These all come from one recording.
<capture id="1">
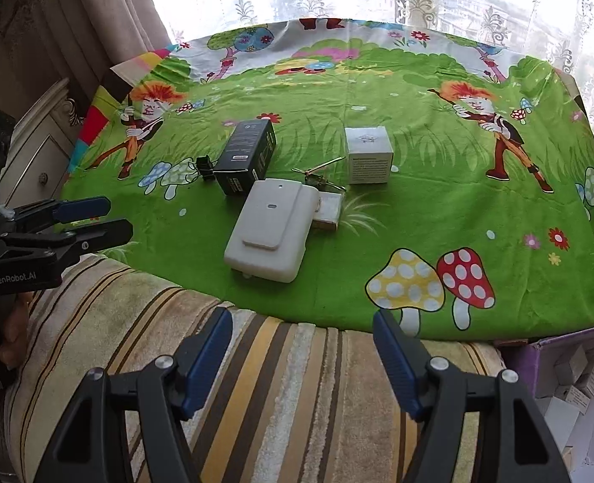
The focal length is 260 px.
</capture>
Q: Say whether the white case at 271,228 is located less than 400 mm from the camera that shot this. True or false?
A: true
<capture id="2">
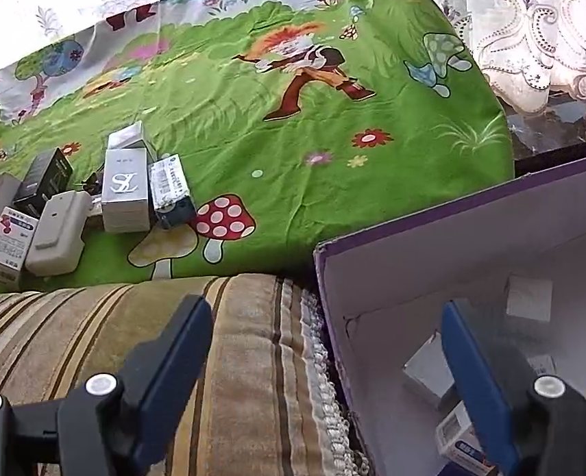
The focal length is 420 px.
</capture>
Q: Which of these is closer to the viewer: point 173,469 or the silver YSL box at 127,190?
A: point 173,469
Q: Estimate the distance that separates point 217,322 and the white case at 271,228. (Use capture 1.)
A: 114 mm
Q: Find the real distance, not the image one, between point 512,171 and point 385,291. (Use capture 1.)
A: 235 mm
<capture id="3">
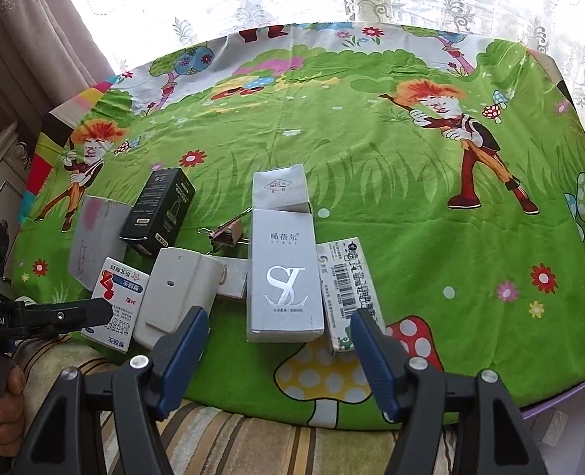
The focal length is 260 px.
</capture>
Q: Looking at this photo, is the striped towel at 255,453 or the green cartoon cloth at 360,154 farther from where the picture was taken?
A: the green cartoon cloth
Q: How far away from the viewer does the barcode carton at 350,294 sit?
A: 156 mm
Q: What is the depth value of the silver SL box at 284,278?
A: 153 mm
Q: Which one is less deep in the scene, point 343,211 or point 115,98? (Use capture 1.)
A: point 343,211
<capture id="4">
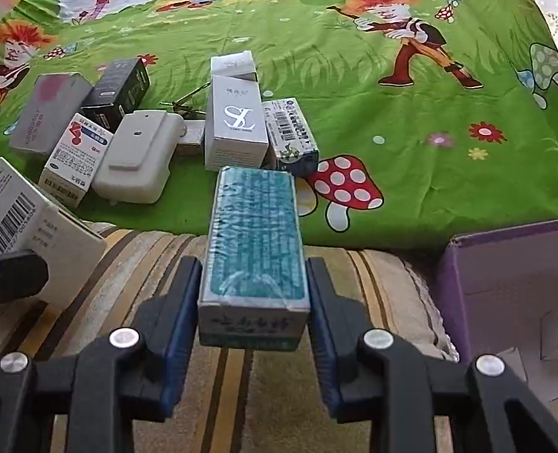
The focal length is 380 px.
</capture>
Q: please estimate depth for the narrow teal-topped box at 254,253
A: 114 mm
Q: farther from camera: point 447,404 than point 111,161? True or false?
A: false
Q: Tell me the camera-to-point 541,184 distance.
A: 269 mm
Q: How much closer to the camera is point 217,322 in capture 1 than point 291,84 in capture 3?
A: 268 mm
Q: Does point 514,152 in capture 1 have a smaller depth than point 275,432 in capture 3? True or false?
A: false
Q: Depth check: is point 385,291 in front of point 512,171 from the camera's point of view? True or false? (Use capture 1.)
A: true
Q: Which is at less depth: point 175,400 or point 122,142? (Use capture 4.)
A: point 175,400
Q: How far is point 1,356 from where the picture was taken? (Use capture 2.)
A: 196 mm
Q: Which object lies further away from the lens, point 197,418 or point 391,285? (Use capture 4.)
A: point 391,285
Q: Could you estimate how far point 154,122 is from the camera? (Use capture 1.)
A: 411 mm
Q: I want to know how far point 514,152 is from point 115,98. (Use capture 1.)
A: 691 mm
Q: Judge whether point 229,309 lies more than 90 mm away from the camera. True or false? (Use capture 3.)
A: true
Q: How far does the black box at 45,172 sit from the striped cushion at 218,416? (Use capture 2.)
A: 375 mm
